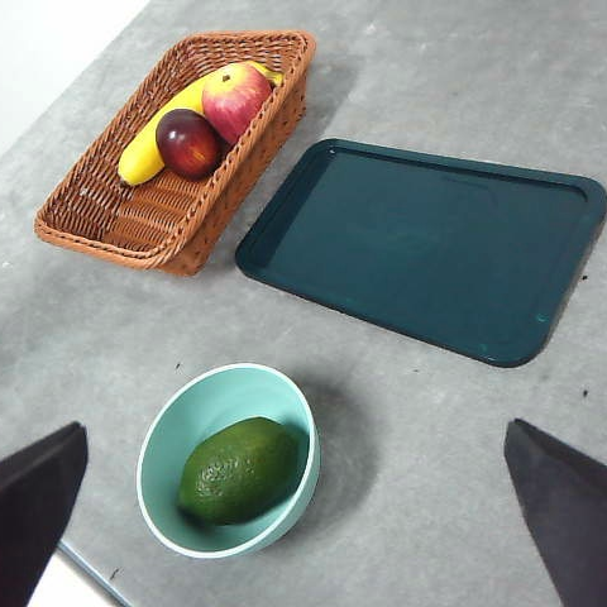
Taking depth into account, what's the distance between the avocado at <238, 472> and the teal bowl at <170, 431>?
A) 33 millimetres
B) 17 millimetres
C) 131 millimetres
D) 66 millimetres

D

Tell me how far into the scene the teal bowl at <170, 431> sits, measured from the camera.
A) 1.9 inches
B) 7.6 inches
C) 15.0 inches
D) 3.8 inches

C

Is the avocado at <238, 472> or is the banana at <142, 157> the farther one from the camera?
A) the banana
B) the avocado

A

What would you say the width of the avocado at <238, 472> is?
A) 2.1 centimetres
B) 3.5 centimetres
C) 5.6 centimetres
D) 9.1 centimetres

C

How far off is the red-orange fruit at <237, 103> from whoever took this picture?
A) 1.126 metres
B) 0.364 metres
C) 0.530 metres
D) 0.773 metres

C

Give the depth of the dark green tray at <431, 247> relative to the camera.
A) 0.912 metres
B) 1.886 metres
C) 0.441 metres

C

